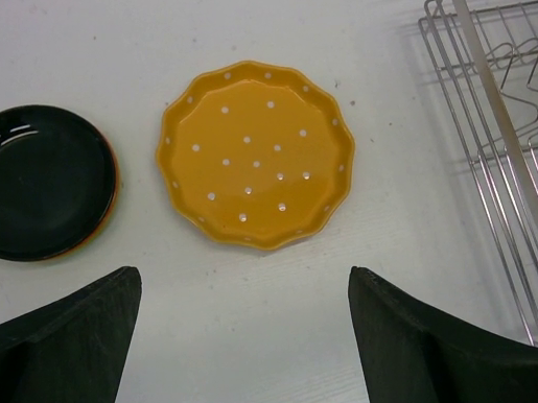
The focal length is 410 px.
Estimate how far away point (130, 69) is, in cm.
42.8
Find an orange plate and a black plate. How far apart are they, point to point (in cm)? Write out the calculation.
Orange plate: at (254, 157), depth ≈ 41.0 cm
Black plate: at (31, 175), depth ≈ 38.3 cm
Gap in the image plane ≈ 21.1 cm
Depth gap = 41.0 − 38.3 = 2.7 cm
Total distance = √(gap in the image plane² + depth gap²) = √(21.1² + 2.7²) = 21.3 cm
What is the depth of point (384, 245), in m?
0.416
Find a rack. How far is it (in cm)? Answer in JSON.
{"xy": [523, 34], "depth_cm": 47.8}
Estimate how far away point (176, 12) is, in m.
0.445
